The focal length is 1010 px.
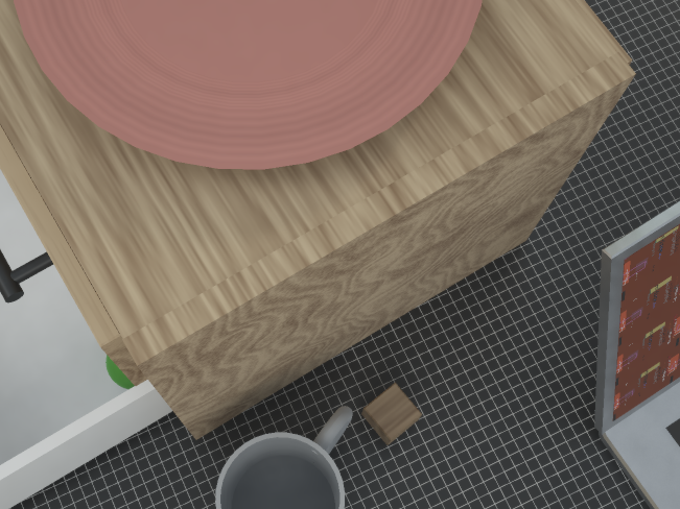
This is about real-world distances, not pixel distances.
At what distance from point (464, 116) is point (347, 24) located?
0.252ft

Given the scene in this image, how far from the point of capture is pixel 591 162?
2.602 feet

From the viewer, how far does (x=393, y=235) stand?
52.3 centimetres

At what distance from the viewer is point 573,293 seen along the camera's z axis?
0.76m

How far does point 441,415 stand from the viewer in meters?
0.73

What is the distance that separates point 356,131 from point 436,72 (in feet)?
0.17

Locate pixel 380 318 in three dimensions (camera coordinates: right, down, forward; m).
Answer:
(0.029, 0.045, 0.711)

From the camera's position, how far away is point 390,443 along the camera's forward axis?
72.1 cm

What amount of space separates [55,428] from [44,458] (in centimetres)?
8.2

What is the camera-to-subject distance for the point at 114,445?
714mm

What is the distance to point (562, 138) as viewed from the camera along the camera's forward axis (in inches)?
21.60

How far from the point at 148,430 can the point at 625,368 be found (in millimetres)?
331

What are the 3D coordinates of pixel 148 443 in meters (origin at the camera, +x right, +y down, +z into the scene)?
(-0.137, 0.135, 0.715)

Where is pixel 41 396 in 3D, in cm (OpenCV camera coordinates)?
(-21.1, 10.1, 70.5)

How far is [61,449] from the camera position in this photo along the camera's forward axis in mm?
622

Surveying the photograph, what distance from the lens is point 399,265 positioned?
59.5 cm
